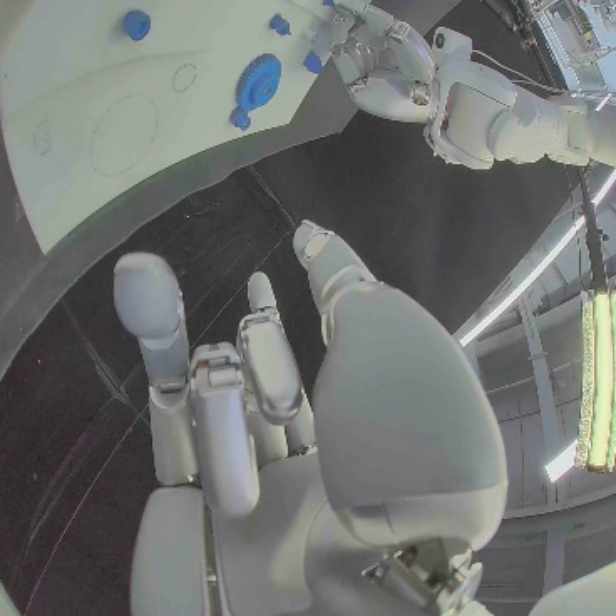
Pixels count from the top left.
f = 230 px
how far the point at (374, 131) from the point at (387, 240)
Use cm. Return JSON.
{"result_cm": 41.5}

Any idea how far the point at (409, 275) is from the point at (511, 399), in cm? Return JSON.
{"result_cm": 221.4}

What's the camera depth reading for the point at (511, 399), in cm? Return JSON.
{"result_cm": 184.5}

Tell which is farther away: the point at (317, 114) or the point at (492, 287). Return JSON.
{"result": "point at (492, 287)"}

